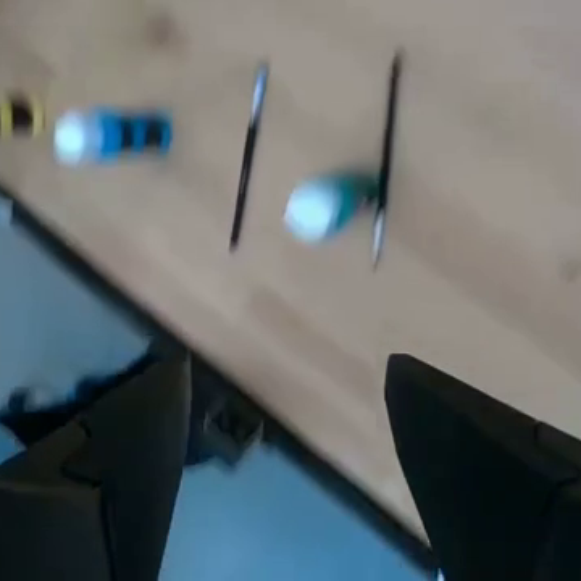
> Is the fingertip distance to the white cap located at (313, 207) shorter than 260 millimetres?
Yes.
